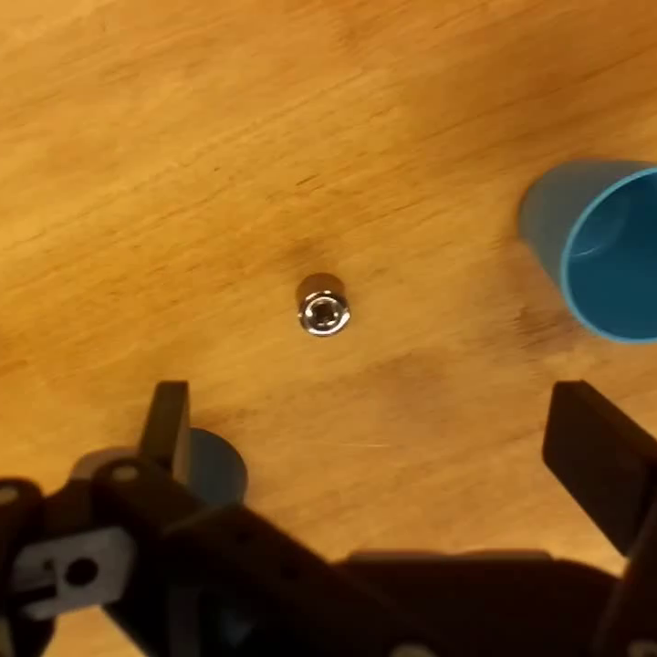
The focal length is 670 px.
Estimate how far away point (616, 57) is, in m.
0.322
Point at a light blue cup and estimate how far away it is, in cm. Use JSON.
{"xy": [634, 226], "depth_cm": 32.8}
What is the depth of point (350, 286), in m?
0.374
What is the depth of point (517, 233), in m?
0.357
